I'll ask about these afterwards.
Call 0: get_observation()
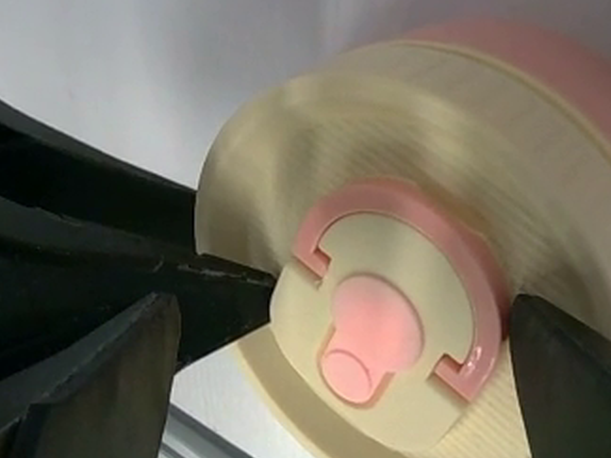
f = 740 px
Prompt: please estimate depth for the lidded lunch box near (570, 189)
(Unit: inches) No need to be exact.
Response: Roughly 5 inches

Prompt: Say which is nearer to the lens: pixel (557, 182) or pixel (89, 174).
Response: Pixel (557, 182)

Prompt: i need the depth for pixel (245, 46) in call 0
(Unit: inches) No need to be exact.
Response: Roughly 10 inches

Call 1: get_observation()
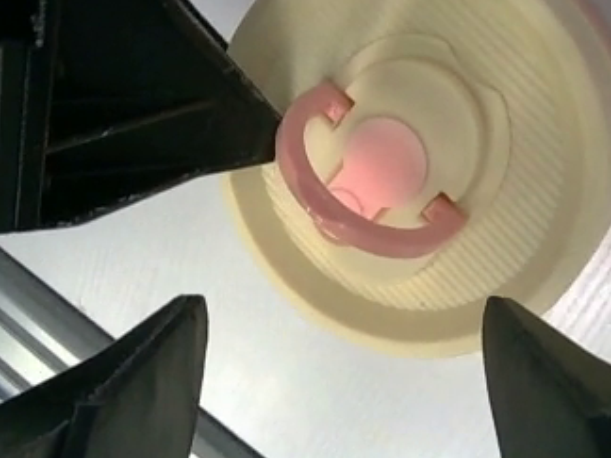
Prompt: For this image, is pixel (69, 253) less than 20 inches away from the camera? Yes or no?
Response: Yes

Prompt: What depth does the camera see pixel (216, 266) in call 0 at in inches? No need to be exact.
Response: Roughly 7 inches

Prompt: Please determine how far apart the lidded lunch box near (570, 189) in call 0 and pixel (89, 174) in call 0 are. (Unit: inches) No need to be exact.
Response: Roughly 5 inches

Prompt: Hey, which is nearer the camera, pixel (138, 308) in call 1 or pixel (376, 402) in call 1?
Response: Pixel (376, 402) in call 1

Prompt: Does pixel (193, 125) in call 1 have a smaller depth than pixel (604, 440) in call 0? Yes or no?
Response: No

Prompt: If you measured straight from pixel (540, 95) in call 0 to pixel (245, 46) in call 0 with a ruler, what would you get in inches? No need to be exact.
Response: Roughly 5 inches

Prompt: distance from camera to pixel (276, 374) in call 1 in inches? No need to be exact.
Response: Roughly 13 inches

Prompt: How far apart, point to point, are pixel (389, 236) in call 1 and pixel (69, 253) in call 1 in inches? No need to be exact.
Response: Roughly 9 inches

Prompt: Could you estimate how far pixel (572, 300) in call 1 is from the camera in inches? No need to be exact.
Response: Roughly 10 inches

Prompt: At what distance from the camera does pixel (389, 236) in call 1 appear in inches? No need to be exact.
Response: Roughly 7 inches

